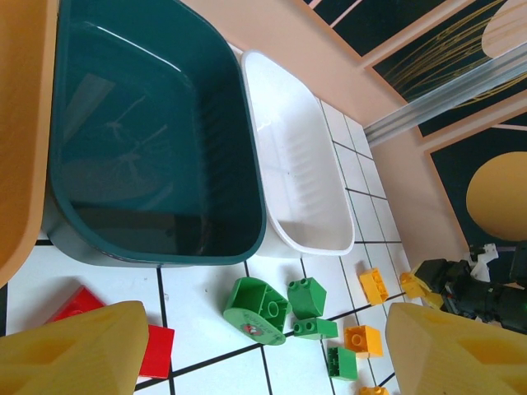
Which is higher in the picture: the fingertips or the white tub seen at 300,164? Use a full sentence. The white tub seen at 300,164 is higher in the picture.
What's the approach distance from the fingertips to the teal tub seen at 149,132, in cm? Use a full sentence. Depth-wise, along the approach, the teal tub seen at 149,132 lies in front of the fingers by 22.6cm.
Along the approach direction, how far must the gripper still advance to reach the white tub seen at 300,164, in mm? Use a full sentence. For the fingertips to be even with the white tub seen at 300,164, the arm must advance 366mm.
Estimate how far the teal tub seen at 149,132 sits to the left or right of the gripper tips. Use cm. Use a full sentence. The side offset from the fingertips to the teal tub seen at 149,132 works out to 10.6cm to the left.
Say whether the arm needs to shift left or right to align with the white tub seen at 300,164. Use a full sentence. To reach the white tub seen at 300,164, the hand has to go right.
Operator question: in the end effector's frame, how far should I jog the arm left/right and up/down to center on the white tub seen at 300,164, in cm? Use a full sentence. The sideways and vertical offset from the gripper's axis to the white tub seen at 300,164 is 5.1cm to the right and 8.9cm down.
